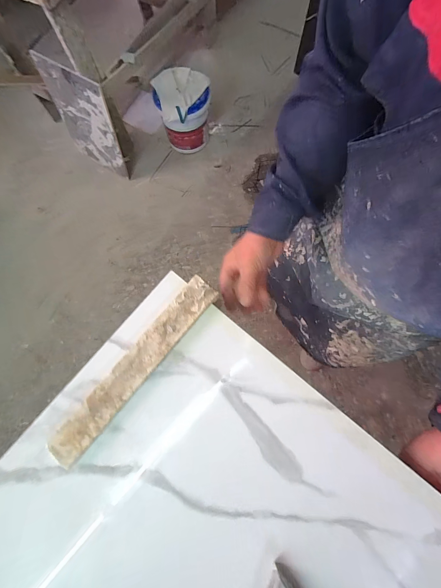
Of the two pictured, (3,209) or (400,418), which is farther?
(3,209)

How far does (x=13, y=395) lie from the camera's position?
115.6 centimetres

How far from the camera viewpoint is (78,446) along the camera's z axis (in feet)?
1.04

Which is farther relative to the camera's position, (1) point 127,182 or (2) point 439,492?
(1) point 127,182

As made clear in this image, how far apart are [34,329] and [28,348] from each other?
8.8 cm

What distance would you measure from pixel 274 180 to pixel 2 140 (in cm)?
188.6

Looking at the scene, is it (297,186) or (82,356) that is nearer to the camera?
(297,186)

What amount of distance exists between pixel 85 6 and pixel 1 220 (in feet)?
4.48

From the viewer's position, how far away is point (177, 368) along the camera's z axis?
1.142 ft

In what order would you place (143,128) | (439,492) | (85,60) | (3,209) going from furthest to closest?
1. (143,128)
2. (3,209)
3. (85,60)
4. (439,492)

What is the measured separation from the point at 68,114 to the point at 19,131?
1.953 feet

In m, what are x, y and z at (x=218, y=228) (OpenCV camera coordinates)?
(-0.010, -0.343, 1.344)

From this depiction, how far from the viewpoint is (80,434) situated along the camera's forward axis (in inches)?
12.52

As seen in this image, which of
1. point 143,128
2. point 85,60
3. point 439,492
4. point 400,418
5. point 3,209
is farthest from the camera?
point 143,128

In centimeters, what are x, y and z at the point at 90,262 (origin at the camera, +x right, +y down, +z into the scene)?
(-65.7, -16.0, 130.8)

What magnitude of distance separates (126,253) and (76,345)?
0.49 metres

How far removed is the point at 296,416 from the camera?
33.3 centimetres

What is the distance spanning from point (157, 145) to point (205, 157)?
27.9 cm

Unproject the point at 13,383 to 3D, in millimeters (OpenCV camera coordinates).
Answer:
(-929, 402, 1168)

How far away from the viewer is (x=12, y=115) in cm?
151.8

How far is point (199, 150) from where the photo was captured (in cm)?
143.7

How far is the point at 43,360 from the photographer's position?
1217 millimetres

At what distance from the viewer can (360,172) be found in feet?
0.79
